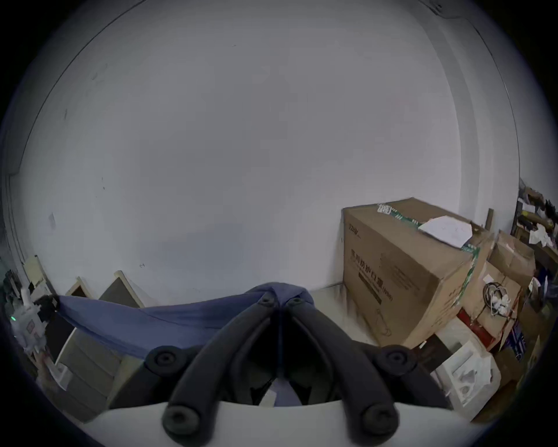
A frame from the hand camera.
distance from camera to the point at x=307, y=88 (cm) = 58.5
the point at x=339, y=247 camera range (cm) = 90.9
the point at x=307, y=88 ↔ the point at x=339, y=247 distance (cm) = 85.4
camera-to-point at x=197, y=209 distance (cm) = 74.1
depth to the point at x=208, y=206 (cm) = 74.4
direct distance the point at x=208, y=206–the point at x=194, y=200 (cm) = 7.4
